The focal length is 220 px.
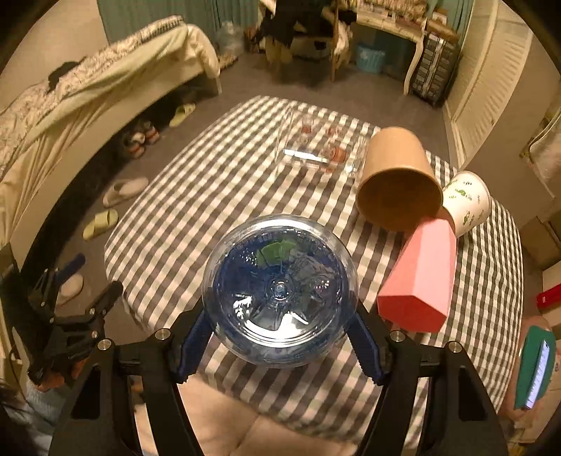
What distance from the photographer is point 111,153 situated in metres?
0.945

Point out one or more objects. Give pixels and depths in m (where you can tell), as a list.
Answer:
- brown paper cup (398,179): 0.209 m
- clear water bottle (281,291)
- pink faceted cup (421,277): 0.132 m
- checked tablecloth (217,196): 0.235 m
- green case (527,363)

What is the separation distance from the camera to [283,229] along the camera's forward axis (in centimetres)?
10.2

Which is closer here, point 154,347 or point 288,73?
point 154,347

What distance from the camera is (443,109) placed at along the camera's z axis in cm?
134.6

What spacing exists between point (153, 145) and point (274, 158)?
3.787 feet

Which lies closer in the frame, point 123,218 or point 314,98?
point 123,218

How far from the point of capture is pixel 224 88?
53.12 inches

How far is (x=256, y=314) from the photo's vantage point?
0.092 metres

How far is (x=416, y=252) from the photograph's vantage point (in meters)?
0.152

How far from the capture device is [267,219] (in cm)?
10.6

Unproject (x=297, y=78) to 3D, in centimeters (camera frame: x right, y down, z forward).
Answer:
(14.2, -128.0, 142.5)

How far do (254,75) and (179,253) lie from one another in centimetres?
185.1

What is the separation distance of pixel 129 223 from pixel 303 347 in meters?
0.249

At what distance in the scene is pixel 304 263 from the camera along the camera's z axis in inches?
3.83

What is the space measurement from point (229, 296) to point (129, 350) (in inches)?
2.09

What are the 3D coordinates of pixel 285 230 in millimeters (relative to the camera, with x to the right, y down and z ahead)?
(3, -2, 102)

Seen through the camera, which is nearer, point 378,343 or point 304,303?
point 378,343
